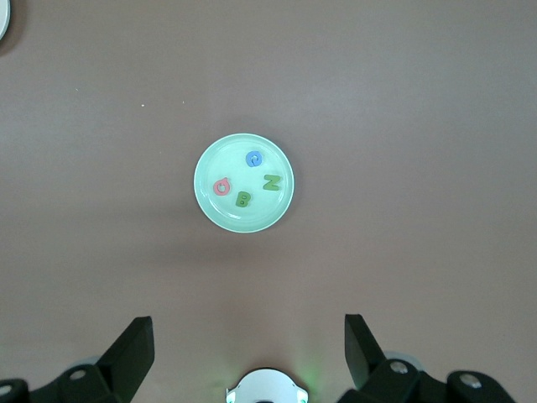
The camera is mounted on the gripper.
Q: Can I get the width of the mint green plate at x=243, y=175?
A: approx. 19.9 cm
